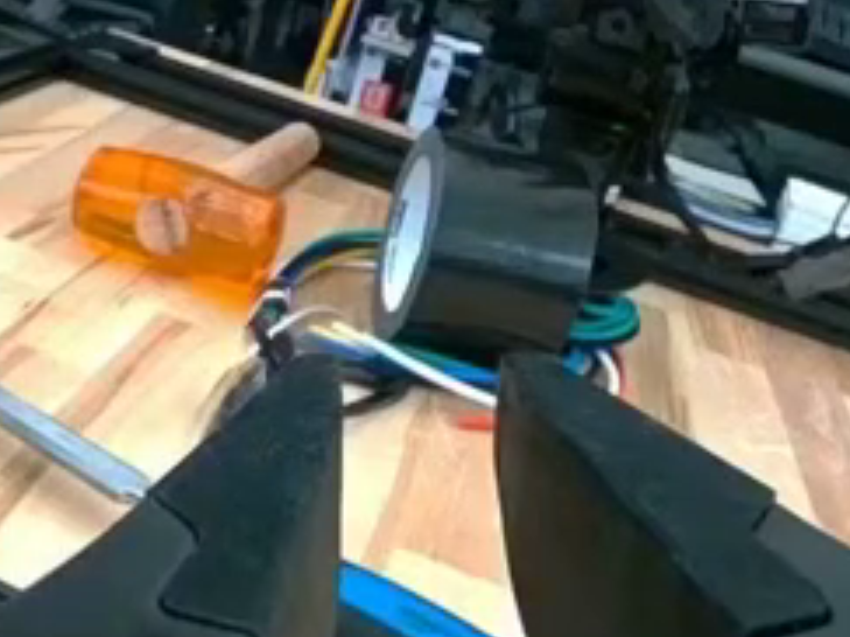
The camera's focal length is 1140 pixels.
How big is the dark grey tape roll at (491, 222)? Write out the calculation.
Actual size: about 10.2 cm
Edge pixels: (389, 229), (590, 275)
Size in the image = sqrt((590 - 389)^2 + (275 - 229)^2) = 206 px
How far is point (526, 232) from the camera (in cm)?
50.8
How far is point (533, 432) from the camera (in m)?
0.084
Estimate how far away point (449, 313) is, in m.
0.512
